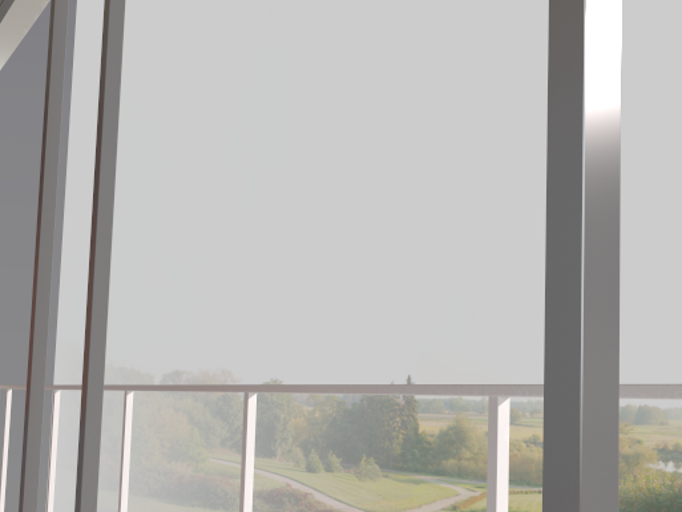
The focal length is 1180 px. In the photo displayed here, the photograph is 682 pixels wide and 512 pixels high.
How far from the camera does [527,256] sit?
23292mm

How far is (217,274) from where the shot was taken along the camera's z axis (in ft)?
81.0

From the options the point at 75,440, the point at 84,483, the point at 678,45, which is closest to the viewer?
the point at 84,483

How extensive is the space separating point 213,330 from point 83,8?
26.3ft

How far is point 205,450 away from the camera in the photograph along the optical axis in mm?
24228

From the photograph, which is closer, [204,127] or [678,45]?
[678,45]

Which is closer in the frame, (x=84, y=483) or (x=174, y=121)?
(x=84, y=483)

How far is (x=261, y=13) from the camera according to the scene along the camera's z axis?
25.2 m

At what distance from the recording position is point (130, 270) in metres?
25.1

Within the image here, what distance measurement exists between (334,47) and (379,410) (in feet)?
24.8

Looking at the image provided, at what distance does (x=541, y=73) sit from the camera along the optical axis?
23.7m

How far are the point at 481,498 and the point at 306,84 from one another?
29.8ft

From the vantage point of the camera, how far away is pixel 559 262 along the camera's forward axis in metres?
0.99

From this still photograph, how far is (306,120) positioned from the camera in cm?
2469

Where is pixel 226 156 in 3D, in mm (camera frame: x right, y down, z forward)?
(-2431, -2123, 24995)

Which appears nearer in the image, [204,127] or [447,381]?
[447,381]

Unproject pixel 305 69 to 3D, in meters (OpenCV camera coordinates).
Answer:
(-0.76, -3.91, 24.86)

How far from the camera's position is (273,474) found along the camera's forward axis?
23.8 metres

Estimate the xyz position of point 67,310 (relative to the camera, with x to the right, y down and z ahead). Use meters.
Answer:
(-5.98, 1.19, 25.35)

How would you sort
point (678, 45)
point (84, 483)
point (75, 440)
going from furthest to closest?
point (75, 440), point (678, 45), point (84, 483)

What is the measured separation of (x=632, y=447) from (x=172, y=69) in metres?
12.2

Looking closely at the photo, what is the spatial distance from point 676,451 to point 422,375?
4.79 meters

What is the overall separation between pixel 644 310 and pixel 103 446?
1127 cm
